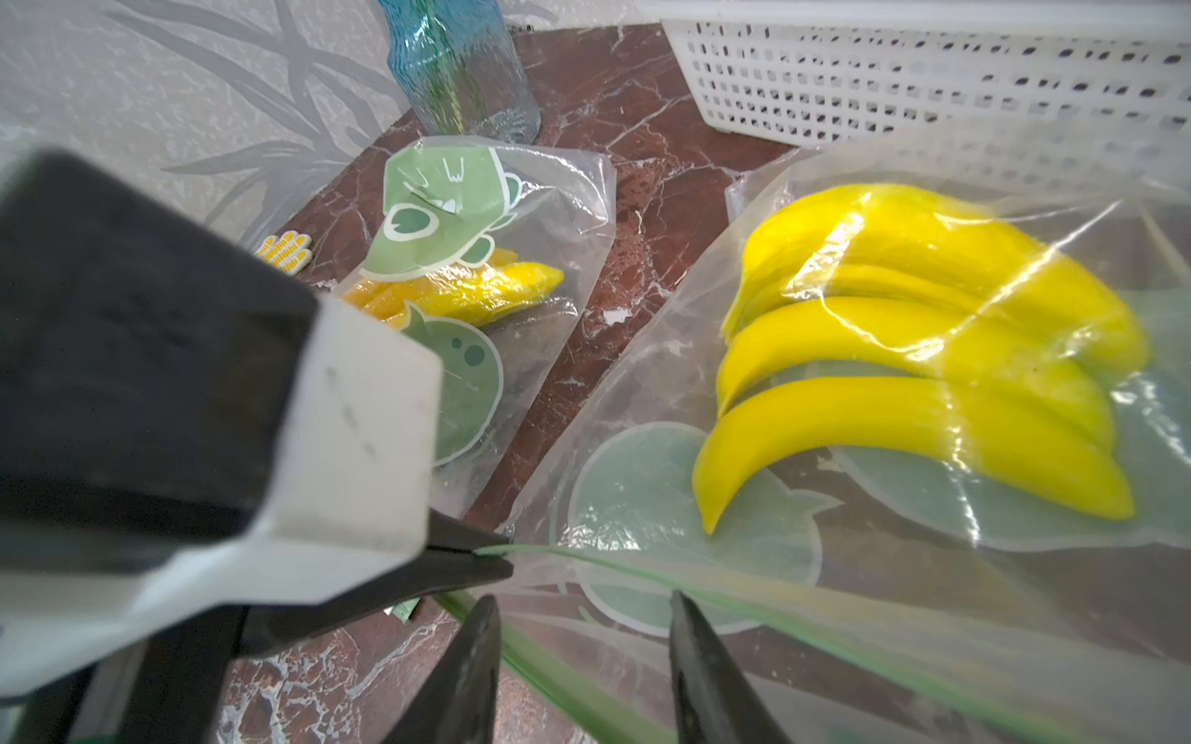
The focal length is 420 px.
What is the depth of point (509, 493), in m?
0.257
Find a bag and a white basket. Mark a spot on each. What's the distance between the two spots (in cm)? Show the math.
Bag: at (477, 272), depth ≈ 30.5 cm
White basket: at (791, 75), depth ≈ 26.3 cm
Difference in the image plane ≈ 23.3 cm
Depth difference = 30.5 − 26.3 = 4.2 cm
Distance = √(difference in the image plane² + depth difference²) = √(23.3² + 4.2²) = 23.7 cm
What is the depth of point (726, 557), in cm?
19.2
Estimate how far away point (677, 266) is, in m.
0.303
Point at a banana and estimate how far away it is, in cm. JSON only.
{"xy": [986, 432], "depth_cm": 15.8}
